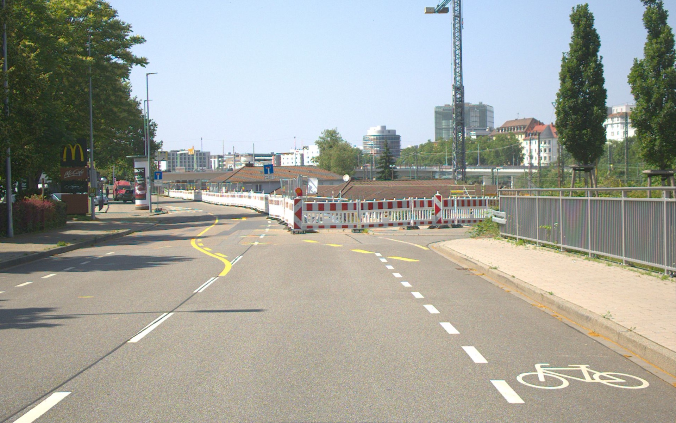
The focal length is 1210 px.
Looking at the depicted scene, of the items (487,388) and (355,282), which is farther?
(355,282)

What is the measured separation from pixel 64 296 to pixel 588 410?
11.4 metres

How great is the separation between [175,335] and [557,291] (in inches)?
234

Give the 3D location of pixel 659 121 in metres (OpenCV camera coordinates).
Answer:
(6.71, -1.76, 24.94)

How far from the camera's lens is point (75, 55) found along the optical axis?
189 feet

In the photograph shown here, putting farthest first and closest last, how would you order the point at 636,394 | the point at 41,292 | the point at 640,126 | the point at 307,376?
the point at 640,126, the point at 41,292, the point at 307,376, the point at 636,394

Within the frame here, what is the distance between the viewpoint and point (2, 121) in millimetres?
36606

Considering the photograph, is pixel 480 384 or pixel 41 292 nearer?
pixel 480 384

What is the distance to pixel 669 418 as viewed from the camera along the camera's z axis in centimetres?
806

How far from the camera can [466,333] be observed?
12.8m

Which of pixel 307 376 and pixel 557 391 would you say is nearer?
pixel 557 391

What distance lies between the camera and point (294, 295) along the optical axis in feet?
56.7

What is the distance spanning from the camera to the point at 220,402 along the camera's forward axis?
8.76m

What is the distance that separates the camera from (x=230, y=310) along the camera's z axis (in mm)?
15404

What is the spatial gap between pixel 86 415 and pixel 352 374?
257 cm

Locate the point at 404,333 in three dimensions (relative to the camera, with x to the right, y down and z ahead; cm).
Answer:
(73, 134, 1286)

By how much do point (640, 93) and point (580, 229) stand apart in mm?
3190

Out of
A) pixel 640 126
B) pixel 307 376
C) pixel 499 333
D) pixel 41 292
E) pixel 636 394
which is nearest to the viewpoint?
pixel 636 394

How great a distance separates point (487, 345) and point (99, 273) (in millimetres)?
13060

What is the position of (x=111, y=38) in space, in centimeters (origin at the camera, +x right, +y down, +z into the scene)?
(-1252, -935, 6734)

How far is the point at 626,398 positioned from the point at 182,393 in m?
3.30

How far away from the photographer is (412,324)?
1361 cm

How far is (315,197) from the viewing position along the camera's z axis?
47.4m
